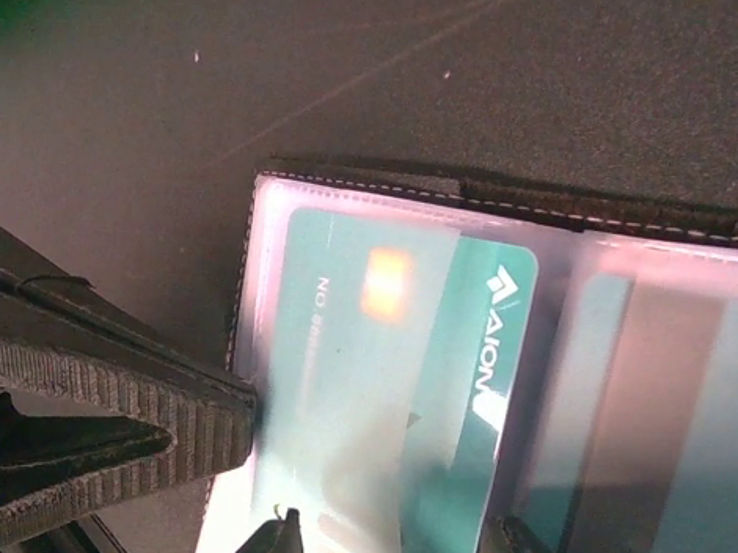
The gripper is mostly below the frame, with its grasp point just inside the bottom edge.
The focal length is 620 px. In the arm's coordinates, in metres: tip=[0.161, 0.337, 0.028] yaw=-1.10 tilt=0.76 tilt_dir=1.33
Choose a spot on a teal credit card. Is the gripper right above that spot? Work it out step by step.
Teal credit card: pixel (402, 318)
Spot straight below the gripper: (418, 538)
Gap right in the picture ≈ -0.004 m
Gap up in the picture ≈ 0.037 m
Picture right, in the arm's axes = (cos(yaw), sin(yaw)) = (cos(-1.10), sin(-1.10)) = (0.454, -0.891)
Picture up, in the arm's axes = (-sin(yaw), cos(yaw)) = (0.891, 0.454)
Move = gap right · picture right + gap up · picture up = -0.004 · (0.454, -0.891) + 0.037 · (0.891, 0.454) = (0.031, 0.020) m
Target = tip + move = (0.161, 0.337) + (0.031, 0.020) = (0.192, 0.357) m
Distance to move = √(0.031² + 0.020²) = 0.037 m
Lined up (within 0.02 m)? 0.037 ≥ 0.02, so no
